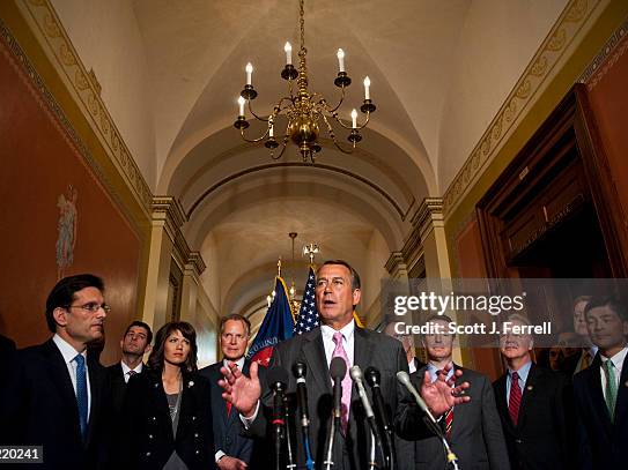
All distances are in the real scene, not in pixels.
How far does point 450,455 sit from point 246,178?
857 centimetres

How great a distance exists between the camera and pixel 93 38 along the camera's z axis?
4.59 m

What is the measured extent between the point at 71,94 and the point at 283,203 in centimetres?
734

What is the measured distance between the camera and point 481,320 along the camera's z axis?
18.3 ft

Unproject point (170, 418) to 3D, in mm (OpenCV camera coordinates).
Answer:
(-749, 961, 2608)

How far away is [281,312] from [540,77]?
3813 mm

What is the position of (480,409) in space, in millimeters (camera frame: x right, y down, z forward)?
(884, 927, 2639)

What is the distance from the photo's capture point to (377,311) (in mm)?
11812

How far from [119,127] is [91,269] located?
5.75 ft

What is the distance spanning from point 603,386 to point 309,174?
783 cm

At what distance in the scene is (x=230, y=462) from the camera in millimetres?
2665

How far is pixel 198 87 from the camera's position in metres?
6.63

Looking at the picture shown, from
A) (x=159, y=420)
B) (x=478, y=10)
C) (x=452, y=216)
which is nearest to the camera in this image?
(x=159, y=420)

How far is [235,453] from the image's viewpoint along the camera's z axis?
2743mm

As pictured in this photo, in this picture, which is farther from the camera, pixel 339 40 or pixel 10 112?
pixel 339 40

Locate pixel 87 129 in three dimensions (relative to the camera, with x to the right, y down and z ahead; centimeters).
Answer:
(-205, -95, 452)

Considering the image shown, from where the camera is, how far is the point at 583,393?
2.52 metres

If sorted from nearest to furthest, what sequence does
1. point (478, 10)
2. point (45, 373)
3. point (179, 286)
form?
1. point (45, 373)
2. point (478, 10)
3. point (179, 286)

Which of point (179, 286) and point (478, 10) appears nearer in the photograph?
point (478, 10)

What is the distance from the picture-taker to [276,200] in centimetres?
1109

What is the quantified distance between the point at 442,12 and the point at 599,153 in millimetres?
3190

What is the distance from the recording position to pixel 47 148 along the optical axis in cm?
374

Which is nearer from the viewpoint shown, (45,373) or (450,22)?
(45,373)
